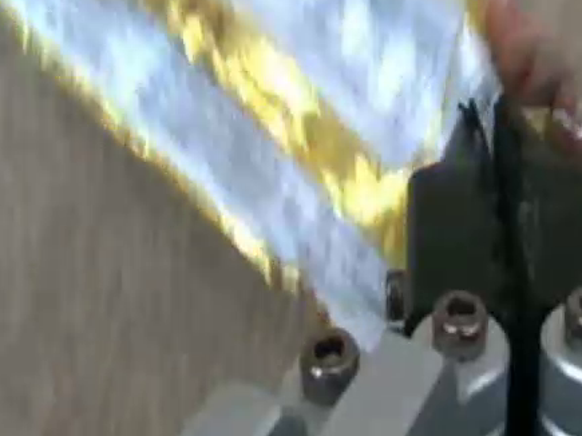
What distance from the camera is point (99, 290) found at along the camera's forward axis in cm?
16.3

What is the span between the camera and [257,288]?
6.44 inches

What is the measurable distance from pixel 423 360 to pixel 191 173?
0.088m

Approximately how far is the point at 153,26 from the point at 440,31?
69mm

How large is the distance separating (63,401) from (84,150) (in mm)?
43

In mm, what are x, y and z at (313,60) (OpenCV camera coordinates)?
(6, -29, 161)

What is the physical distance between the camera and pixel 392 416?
0.076 m

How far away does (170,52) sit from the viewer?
6.38 inches

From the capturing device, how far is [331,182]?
6.12 inches

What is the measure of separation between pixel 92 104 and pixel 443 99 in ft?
0.278

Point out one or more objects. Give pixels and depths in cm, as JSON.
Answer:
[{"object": "wrapper", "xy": [183, 3], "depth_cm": 16.4}]

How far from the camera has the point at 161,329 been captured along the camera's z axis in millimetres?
162

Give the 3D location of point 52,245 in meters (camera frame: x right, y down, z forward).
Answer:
(-0.053, 0.004, 0.164)

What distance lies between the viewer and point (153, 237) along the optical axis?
0.544 feet

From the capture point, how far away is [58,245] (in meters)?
0.164
